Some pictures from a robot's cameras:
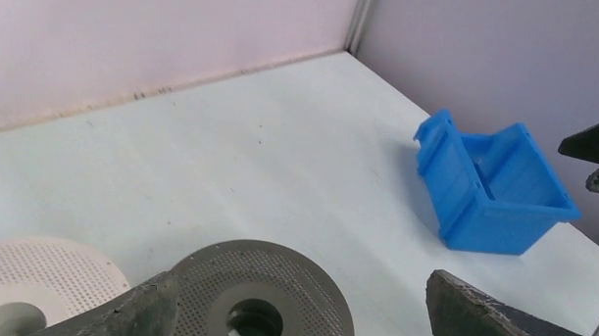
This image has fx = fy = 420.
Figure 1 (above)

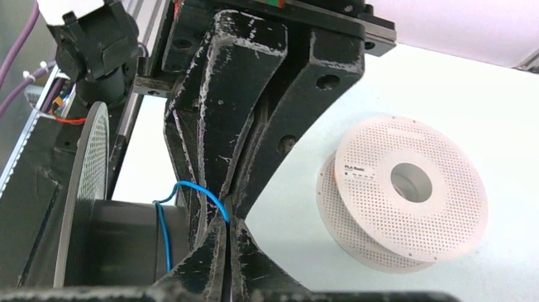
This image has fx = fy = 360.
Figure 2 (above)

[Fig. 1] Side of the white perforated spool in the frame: left.
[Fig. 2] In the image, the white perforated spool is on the right.
